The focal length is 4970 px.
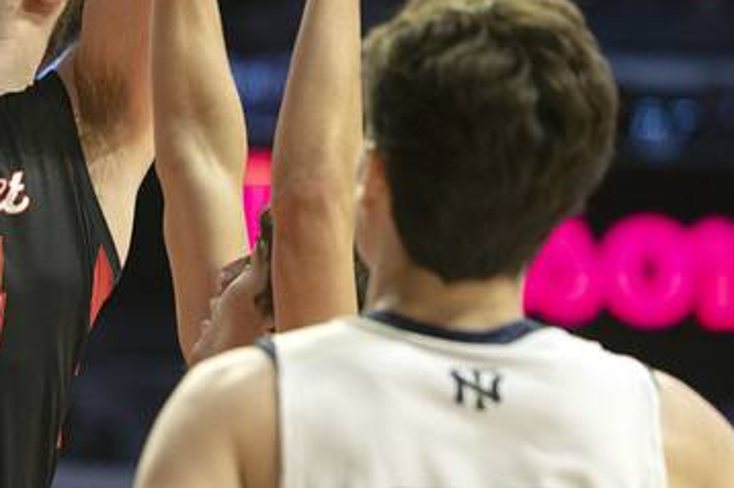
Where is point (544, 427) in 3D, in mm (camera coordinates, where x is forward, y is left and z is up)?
(4948, -176, -182)

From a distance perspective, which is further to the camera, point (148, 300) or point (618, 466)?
point (148, 300)

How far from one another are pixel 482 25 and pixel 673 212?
19.0m

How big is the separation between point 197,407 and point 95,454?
2363 cm

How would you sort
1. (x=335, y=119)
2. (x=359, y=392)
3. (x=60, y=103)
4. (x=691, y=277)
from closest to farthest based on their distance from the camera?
(x=359, y=392)
(x=335, y=119)
(x=60, y=103)
(x=691, y=277)

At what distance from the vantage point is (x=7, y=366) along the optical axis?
703 centimetres

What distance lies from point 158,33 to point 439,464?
2445 mm

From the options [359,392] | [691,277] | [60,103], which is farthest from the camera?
[691,277]

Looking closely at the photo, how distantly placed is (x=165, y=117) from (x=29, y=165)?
0.21 metres

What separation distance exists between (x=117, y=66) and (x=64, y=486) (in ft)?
66.4

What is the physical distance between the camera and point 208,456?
15.5 ft

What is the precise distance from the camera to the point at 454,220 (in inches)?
196

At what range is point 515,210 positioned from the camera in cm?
498

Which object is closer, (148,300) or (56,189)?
(56,189)

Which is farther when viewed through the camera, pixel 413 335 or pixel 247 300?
pixel 247 300

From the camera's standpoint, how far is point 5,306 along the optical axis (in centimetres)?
708

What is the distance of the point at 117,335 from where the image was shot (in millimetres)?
29855

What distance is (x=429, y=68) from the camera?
4974mm

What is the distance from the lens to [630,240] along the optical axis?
77.8 ft

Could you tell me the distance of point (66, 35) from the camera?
27.6 feet

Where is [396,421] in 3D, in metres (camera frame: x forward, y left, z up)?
(4.90, -0.03, -0.17)

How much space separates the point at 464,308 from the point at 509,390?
0.12 metres

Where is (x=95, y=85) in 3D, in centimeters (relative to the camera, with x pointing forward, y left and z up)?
(767, 42, 25)
